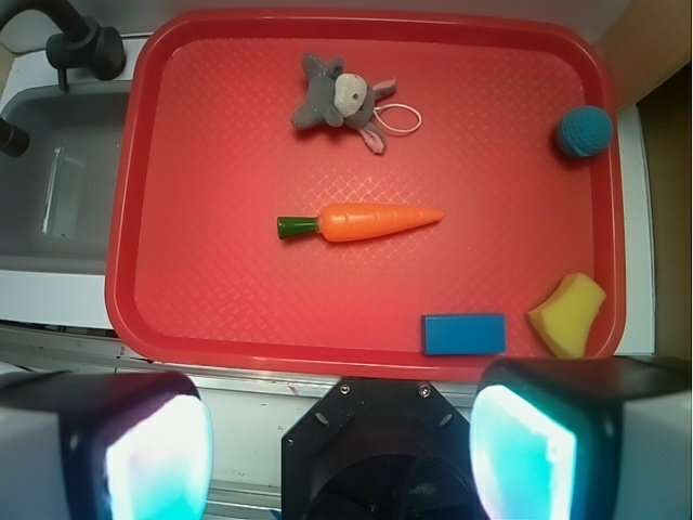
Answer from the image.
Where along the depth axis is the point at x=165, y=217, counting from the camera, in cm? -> Roughly 30.6 centimetres.
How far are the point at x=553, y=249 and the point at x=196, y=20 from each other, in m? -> Best guess: 0.375 metres.
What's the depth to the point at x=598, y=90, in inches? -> It's roughly 11.6 inches from the lens.
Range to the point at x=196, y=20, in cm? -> Its depth is about 30.9 centimetres.
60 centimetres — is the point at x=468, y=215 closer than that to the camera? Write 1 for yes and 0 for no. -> 1
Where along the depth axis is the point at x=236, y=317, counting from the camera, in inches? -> 11.6 inches.
